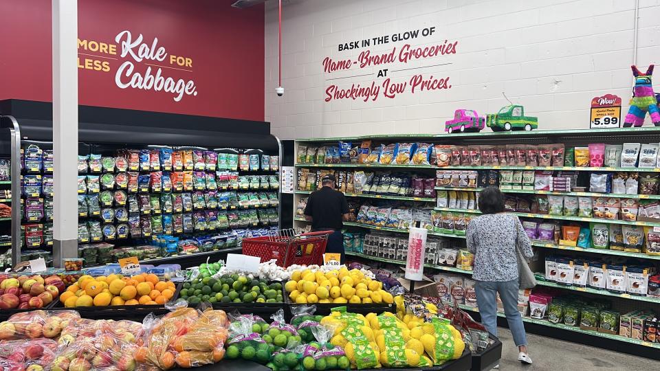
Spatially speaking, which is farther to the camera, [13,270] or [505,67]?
[505,67]

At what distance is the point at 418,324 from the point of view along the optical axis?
282 cm

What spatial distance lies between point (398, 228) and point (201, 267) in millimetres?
3188

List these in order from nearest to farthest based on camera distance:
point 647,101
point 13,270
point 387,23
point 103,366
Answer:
point 103,366 < point 13,270 < point 647,101 < point 387,23

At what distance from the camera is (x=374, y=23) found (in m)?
7.41

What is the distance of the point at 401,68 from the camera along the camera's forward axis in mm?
7137

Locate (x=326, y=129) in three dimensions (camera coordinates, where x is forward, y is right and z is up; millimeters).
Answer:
(8008, -60, 884)

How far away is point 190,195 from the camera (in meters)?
6.85

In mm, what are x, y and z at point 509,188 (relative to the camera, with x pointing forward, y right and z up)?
(5531, 1953, -34)

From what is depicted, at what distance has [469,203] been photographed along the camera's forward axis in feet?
19.4

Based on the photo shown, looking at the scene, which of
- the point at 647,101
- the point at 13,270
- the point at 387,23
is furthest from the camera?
the point at 387,23

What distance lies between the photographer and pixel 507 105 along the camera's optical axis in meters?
6.05

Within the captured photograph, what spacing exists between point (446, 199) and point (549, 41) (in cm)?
214

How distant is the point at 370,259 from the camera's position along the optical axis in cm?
690

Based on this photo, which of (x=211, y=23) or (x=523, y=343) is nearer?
(x=523, y=343)

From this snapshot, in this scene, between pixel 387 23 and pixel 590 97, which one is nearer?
pixel 590 97

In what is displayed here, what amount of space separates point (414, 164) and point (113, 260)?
12.4 feet

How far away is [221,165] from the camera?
712 cm

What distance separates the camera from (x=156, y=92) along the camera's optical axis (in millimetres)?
7277

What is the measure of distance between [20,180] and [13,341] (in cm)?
320

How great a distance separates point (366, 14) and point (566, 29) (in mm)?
2884

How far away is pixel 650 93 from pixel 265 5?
6137 millimetres

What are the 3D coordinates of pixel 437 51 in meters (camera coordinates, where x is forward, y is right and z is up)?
(6.76, 1.43, 1.78)
